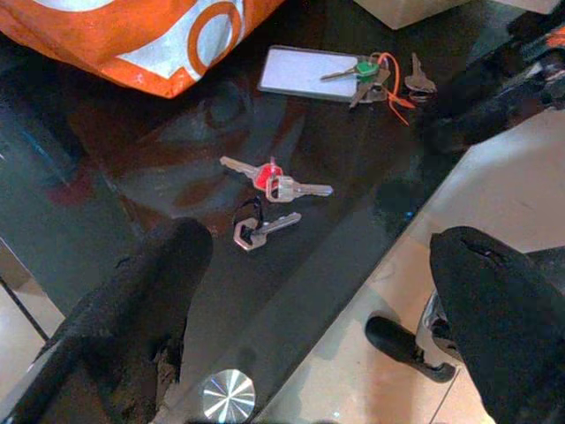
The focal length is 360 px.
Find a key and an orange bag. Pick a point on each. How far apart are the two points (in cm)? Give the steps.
Key: at (283, 189), depth: about 25.5 cm
Orange bag: at (152, 46), depth: about 25.4 cm
Difference in the image plane: about 13.8 cm
Depth difference = 25.5 - 25.4 = 0.1 cm
Distance = sqrt(difference in the image plane^2 + depth difference^2) = sqrt(13.8^2 + 0.1^2) = 13.8 cm
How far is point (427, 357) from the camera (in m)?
0.703
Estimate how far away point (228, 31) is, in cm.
29.1
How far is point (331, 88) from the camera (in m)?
0.301
